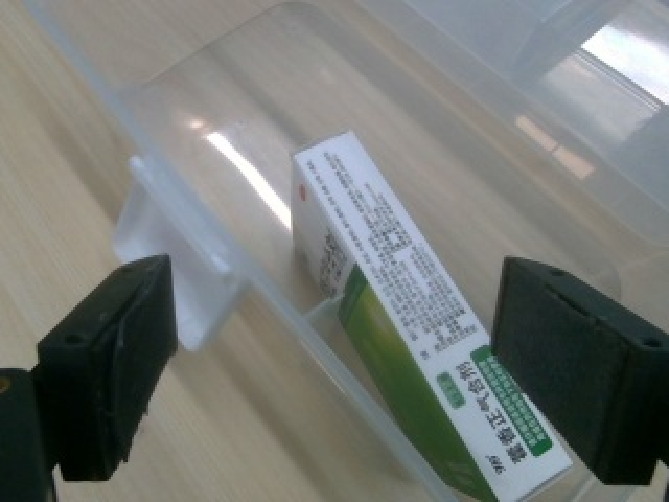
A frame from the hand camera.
Would you say the green-and-white carton seen at x=394, y=314 sits under 0.1 meters away from the camera? (Y/N)

N.

Give me the depth of the surface at x=427, y=151. No need to be exact.

The depth is 0.29 meters.

Depth estimate for the surface at x=193, y=53, please. No need to be exact.

Its depth is about 0.31 meters.

Depth reading at the surface at x=655, y=256? No need to be exact.

About 0.28 meters from the camera.

The surface at x=329, y=65 is it farther from camera than the surface at x=128, y=277? (Y/N)

Y.

Is the surface at x=147, y=379 more distant from the camera than 0.1 meters? (Y/N)

N.

What depth would a depth sensor at the camera report for the surface at x=603, y=222? No need to be exact.

Somewhere near 0.29 meters.

